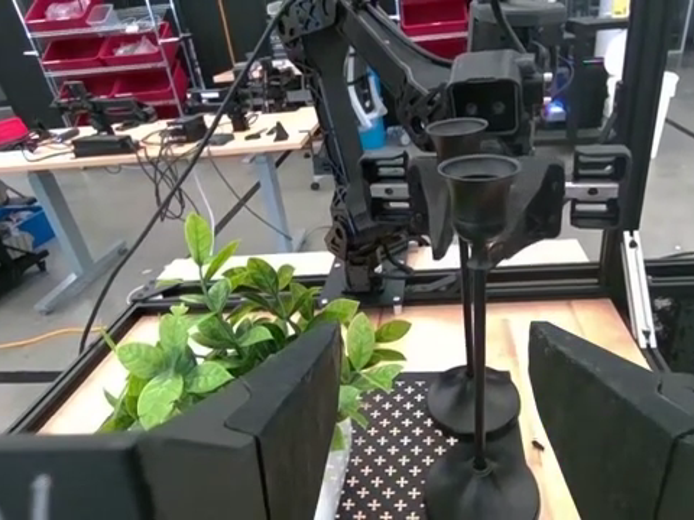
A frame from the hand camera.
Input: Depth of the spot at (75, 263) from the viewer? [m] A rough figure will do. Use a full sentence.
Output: The distance between the lens and the spot at (75, 263) is 2.9 m.
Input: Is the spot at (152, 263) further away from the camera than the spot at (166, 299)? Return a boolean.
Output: True
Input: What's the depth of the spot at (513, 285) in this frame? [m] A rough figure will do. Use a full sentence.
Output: From the lens, the spot at (513, 285) is about 0.7 m away.
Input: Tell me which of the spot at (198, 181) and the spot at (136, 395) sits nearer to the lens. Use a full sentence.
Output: Measured from the camera, the closer of the spot at (198, 181) and the spot at (136, 395) is the spot at (136, 395).
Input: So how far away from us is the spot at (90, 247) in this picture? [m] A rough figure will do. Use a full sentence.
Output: Seen from the camera, the spot at (90, 247) lies at a depth of 3.3 m.
